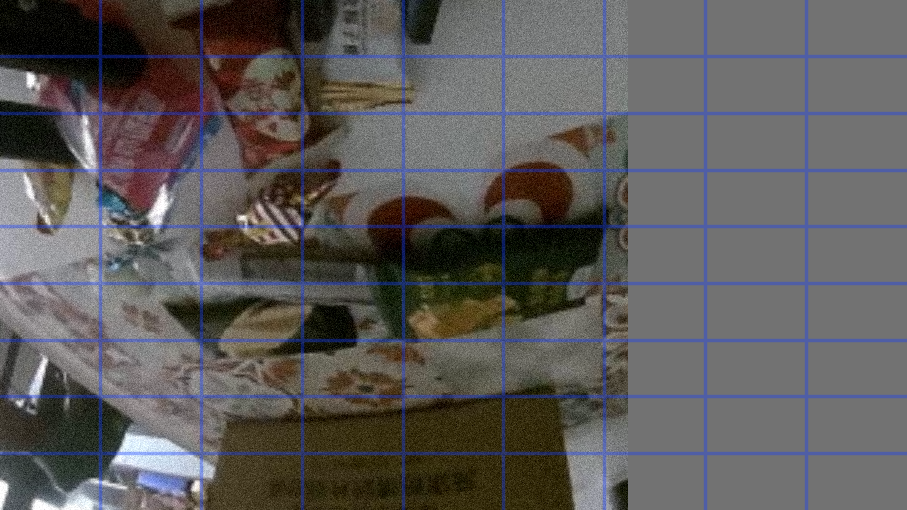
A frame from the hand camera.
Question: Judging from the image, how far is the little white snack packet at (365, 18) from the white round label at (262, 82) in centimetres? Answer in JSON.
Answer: {"estimate_cm": 3.0}

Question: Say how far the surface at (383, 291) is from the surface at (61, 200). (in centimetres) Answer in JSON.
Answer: {"estimate_cm": 12.3}

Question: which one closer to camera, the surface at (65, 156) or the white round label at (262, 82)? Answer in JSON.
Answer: {"estimate": "white round label at (262, 82)"}

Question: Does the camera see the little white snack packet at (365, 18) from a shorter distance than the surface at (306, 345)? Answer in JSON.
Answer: {"estimate": true}

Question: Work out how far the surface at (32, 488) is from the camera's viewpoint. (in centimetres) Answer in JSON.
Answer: {"estimate_cm": 284.4}

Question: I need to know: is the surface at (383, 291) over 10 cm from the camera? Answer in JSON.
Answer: {"estimate": true}

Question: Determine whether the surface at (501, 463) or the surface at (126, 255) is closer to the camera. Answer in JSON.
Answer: {"estimate": "surface at (126, 255)"}

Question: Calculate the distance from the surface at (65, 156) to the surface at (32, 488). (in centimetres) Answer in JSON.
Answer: {"estimate_cm": 381.8}

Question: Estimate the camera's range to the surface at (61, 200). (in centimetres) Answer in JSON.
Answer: {"estimate_cm": 16.3}

